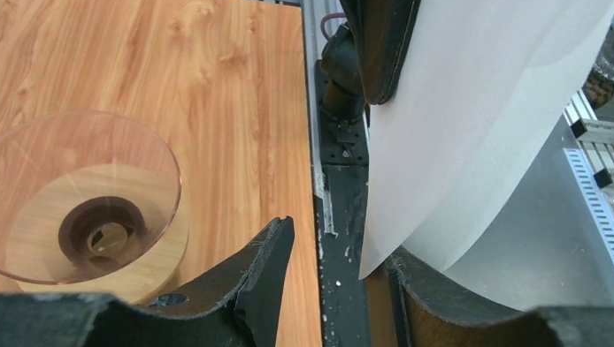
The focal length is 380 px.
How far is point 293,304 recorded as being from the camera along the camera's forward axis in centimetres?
43.3

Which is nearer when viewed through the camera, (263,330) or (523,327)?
(523,327)

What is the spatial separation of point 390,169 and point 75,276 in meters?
0.249

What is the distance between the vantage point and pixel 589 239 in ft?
1.877

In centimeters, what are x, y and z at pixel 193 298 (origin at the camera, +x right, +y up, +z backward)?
(-2.2, -2.4, -7.4)

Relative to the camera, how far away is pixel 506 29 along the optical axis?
86mm

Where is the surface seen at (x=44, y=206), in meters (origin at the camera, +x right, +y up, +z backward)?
(-0.195, -0.024, -0.293)

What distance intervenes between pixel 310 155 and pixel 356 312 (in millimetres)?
222

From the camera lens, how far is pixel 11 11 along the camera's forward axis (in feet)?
1.845

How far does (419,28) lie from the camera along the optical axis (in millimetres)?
119

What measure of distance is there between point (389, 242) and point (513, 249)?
50.3cm

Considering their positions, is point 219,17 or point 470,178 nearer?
point 470,178

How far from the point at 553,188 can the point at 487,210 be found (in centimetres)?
62.0

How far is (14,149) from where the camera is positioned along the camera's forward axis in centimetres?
25.1

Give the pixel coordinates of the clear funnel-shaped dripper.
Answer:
(70, 196)

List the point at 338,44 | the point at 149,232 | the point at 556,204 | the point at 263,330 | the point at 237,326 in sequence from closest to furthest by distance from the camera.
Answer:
the point at 237,326, the point at 263,330, the point at 149,232, the point at 338,44, the point at 556,204

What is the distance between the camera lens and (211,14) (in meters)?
0.648

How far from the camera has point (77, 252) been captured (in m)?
0.285
